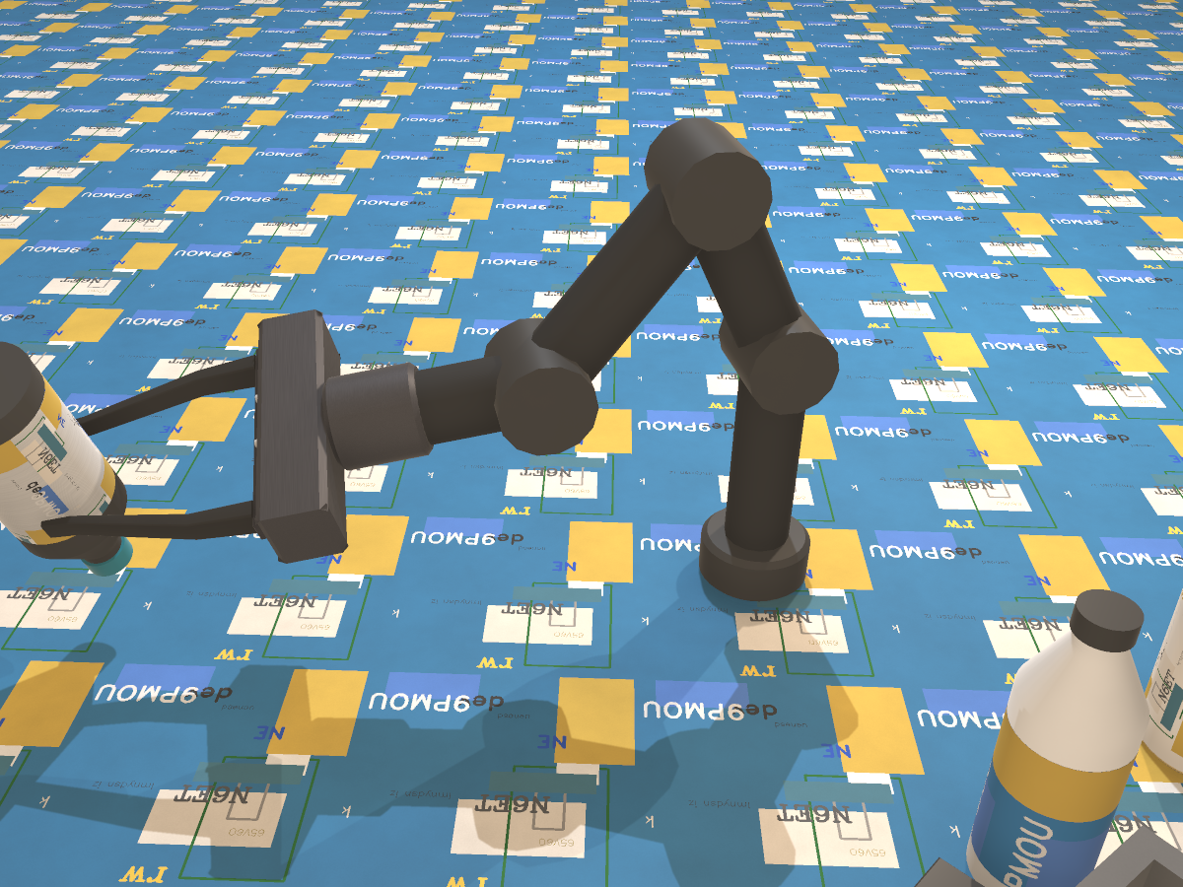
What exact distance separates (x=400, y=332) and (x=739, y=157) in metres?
0.588

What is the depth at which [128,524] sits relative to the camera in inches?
26.50

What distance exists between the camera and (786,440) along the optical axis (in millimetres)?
781

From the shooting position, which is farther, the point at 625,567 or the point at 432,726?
the point at 625,567

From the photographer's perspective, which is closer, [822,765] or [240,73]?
[822,765]

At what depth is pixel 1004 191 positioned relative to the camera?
5.101 feet

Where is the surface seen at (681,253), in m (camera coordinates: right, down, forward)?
(0.052, -0.110, 0.684)

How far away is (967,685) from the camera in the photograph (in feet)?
2.521

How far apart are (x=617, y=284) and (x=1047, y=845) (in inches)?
14.68

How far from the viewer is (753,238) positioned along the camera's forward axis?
700 millimetres

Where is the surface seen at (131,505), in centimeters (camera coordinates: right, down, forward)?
(-35.7, 4.8, 92.0)

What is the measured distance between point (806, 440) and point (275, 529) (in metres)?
0.517

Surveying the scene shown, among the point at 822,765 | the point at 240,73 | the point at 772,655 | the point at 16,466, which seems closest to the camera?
the point at 16,466

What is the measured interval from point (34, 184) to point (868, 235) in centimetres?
104.5

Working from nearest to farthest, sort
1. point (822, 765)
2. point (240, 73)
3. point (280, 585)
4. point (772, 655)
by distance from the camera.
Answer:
point (822, 765) → point (772, 655) → point (280, 585) → point (240, 73)

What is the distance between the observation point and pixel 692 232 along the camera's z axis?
0.676 meters

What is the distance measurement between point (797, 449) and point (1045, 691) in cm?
26.7

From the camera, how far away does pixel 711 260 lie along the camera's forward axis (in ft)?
2.322

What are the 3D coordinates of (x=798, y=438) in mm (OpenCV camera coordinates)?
(137, -4, 788)

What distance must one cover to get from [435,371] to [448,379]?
0.013m

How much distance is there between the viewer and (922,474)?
97.8 centimetres

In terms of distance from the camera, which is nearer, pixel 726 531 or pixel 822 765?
pixel 822 765

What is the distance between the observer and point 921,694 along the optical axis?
2.495 feet
